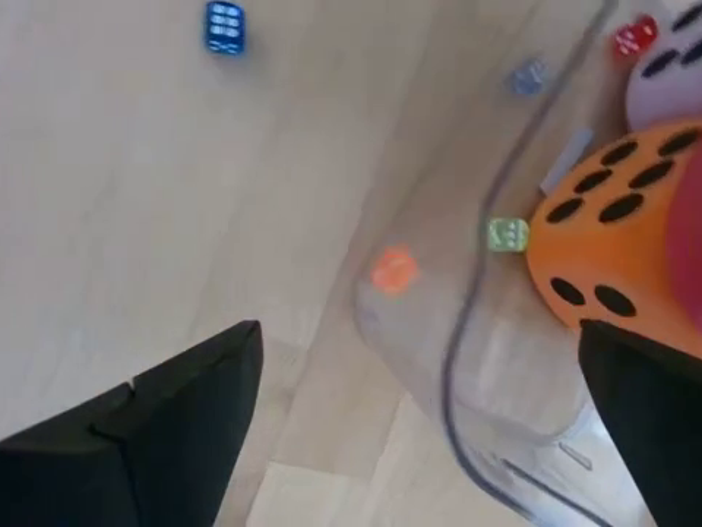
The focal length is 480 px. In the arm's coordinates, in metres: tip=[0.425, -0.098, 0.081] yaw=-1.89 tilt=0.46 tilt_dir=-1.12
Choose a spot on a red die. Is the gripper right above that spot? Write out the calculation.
Red die: pixel (636, 35)
Going straight down, the gripper lands at: (332, 296)
Offset right in the image ~ 0.159 m
Offset up in the image ~ 0.128 m
Image right, in the arm's axes = (cos(yaw), sin(yaw)) = (cos(-1.89), sin(-1.89)) = (-0.314, -0.949)
Image up, in the arm's axes = (-sin(yaw), cos(yaw)) = (0.949, -0.314)
Move = offset right * image right + offset up * image up = 0.159 * (-0.314, -0.949) + 0.128 * (0.949, -0.314) = (0.072, -0.191) m
New position = tip + move = (0.425, -0.098) + (0.072, -0.191) = (0.497, -0.289) m
Length of the move = sqrt(0.072**2 + (-0.191)**2) = 0.204 m
Lined up (within 0.02 m)? 0.204 >= 0.02, so no
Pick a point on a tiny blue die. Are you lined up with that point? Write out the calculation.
Tiny blue die: pixel (224, 21)
Going straight down, the gripper lands at: (332, 296)
Offset right in the image ~ -0.042 m
Offset up in the image ~ 0.102 m
Image right, in the arm's axes = (cos(yaw), sin(yaw)) = (cos(-1.89), sin(-1.89)) = (-0.314, -0.949)
Image up, in the arm's axes = (-sin(yaw), cos(yaw)) = (0.949, -0.314)
Move = offset right * image right + offset up * image up = -0.042 * (-0.314, -0.949) + 0.102 * (0.949, -0.314) = (0.110, 0.008) m
New position = tip + move = (0.425, -0.098) + (0.110, 0.008) = (0.535, -0.090) m
Length of the move = sqrt(0.110**2 + 0.008**2) = 0.110 m
Lined up (within 0.02 m)? 0.110 >= 0.02, so no
